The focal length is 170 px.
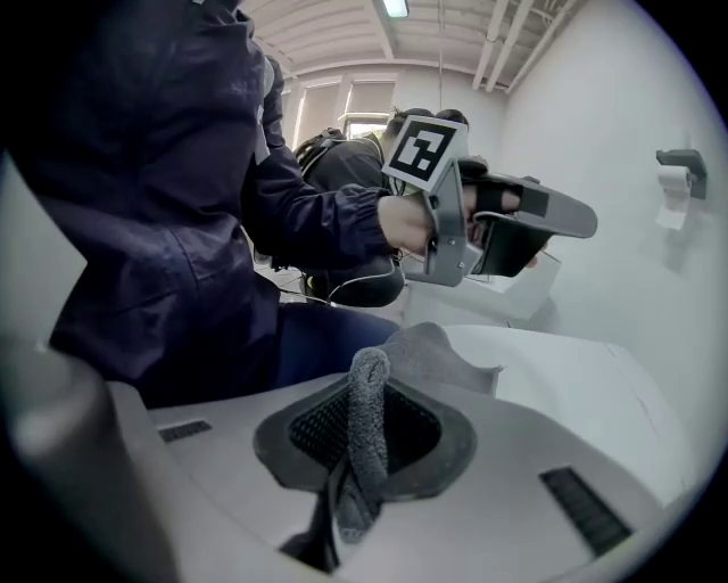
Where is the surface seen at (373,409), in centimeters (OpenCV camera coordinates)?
(0.3, 6.3, 7.8)

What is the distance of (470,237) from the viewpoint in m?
0.155

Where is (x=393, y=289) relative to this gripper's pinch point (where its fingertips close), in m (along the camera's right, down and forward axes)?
(0.098, -0.044, 0.488)

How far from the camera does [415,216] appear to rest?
0.535 ft

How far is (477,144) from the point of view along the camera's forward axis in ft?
4.745

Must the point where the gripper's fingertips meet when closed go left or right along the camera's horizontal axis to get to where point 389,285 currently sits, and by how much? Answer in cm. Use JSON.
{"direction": "right", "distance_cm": 8.4}

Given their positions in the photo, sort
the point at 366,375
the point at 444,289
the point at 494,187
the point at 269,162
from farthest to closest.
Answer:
the point at 444,289 > the point at 269,162 > the point at 494,187 > the point at 366,375

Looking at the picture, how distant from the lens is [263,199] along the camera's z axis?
8.26 inches

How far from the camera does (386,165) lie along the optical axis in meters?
0.154

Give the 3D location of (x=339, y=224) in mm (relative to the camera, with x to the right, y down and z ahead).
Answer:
(-32, -74, 196)

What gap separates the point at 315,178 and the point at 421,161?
1.921ft

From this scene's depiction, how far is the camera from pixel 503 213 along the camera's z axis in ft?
0.390

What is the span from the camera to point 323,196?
209 millimetres

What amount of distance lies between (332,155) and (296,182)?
0.444m

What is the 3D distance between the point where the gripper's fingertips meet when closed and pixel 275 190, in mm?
251

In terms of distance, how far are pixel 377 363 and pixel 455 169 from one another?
150mm

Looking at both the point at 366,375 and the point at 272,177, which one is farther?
the point at 272,177

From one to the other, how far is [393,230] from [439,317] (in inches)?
30.61

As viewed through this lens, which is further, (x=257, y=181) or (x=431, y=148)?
(x=257, y=181)

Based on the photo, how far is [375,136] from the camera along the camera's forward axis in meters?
0.593

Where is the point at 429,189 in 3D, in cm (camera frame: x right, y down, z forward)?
(5.1, -8.1, 12.7)

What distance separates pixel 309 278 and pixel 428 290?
55.6 centimetres

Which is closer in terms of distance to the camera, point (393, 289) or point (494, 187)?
point (494, 187)

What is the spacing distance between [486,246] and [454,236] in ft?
0.136

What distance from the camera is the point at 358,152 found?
520mm

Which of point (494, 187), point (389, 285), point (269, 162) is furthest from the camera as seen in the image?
point (389, 285)
